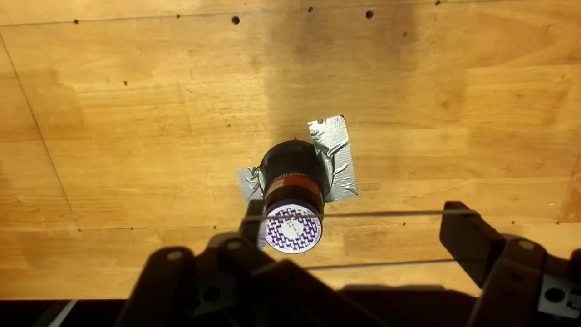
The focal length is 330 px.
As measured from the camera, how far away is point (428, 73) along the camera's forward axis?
16.31 inches

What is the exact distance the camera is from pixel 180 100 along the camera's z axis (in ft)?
1.458

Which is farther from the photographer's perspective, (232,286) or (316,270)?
(316,270)

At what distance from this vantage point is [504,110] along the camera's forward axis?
1.409 ft

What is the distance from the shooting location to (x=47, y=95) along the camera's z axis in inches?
17.74

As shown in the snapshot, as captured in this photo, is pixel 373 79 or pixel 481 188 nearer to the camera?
pixel 373 79

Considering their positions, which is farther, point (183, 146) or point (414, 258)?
point (414, 258)

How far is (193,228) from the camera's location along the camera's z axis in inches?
20.95

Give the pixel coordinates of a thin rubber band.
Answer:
(386,213)

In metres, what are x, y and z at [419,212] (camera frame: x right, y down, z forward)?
(0.193, 0.071, 0.501)

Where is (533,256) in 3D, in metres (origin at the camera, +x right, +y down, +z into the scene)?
(0.079, 0.030, 0.108)

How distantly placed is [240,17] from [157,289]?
372 mm

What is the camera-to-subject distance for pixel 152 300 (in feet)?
0.288

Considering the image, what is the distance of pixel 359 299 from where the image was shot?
89 millimetres

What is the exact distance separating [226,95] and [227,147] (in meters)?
0.075

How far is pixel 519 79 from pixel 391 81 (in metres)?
0.155

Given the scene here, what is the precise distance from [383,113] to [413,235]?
8.10 inches

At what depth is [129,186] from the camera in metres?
0.506
